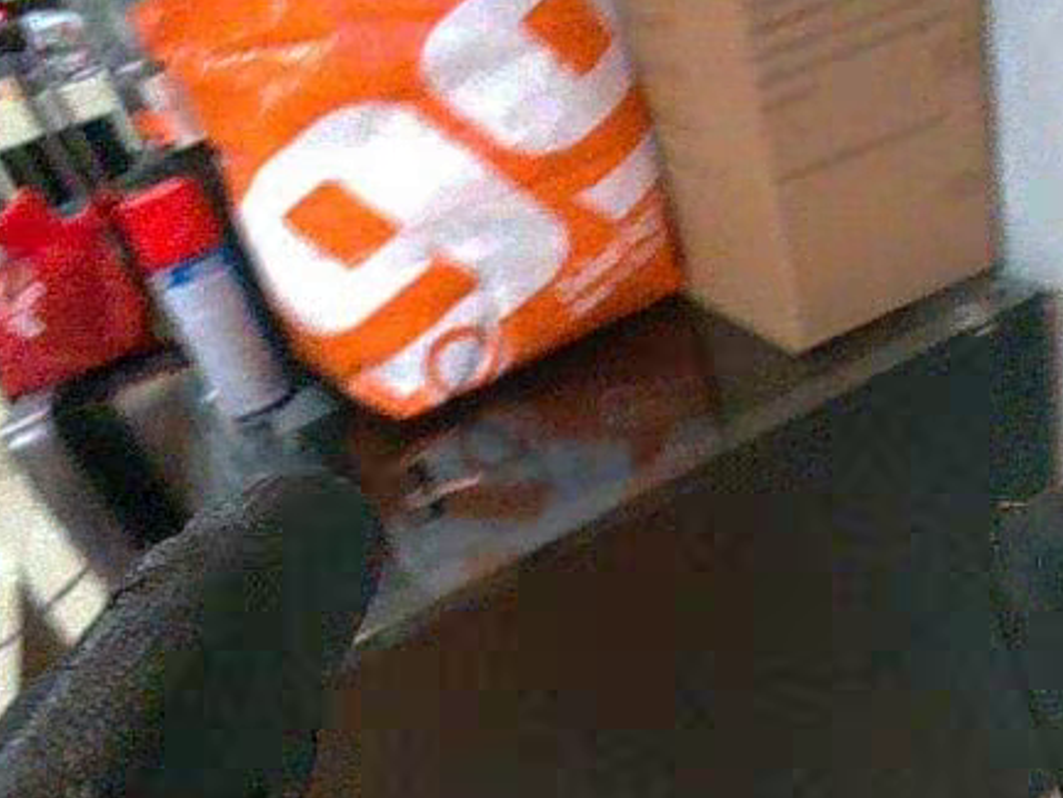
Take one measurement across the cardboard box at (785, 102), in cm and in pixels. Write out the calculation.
Actual size ≈ 20.9 cm
Opposite edges: (654, 110), (983, 92)
Size in pixels = √((983 - 654)² + (110 - 92)²) = 329 px
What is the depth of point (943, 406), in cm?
64.4
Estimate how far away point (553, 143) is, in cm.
66.0
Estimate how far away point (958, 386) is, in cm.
64.2
